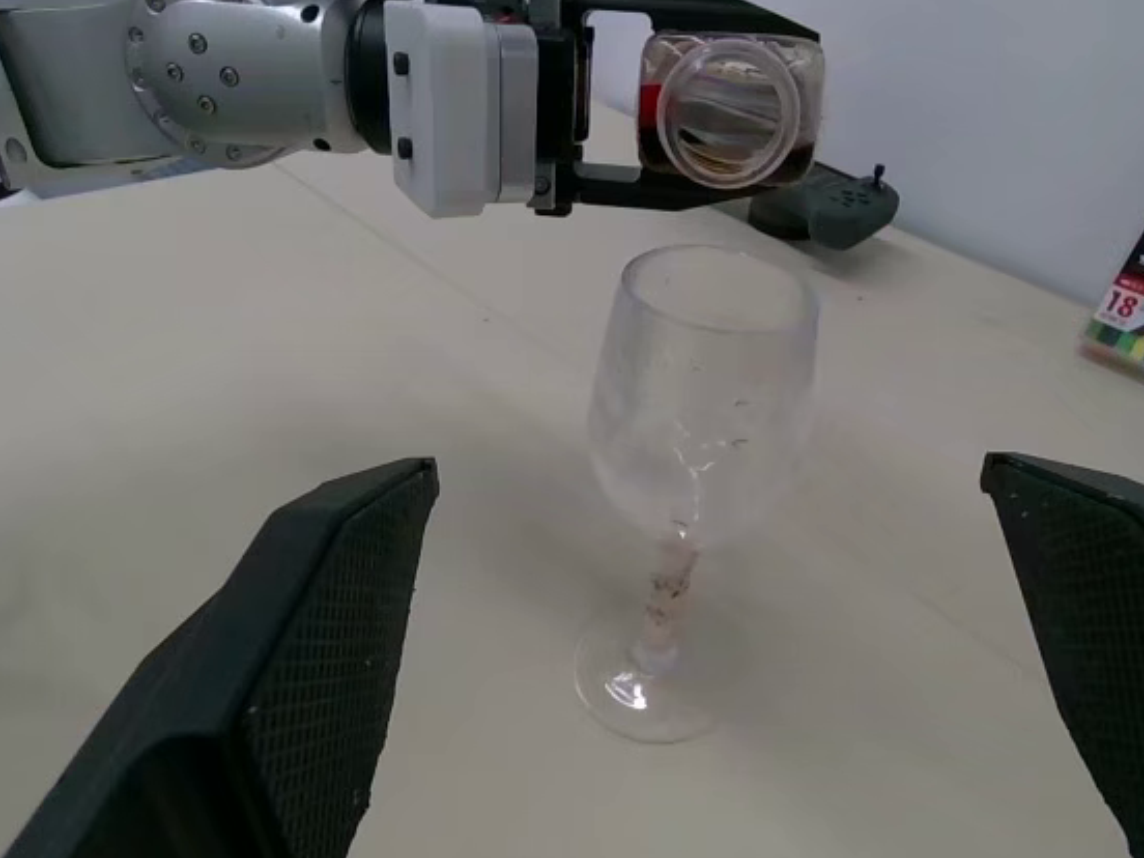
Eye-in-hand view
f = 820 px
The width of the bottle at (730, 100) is 5.6 cm.
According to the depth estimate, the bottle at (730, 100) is 24.6 cm from the camera.
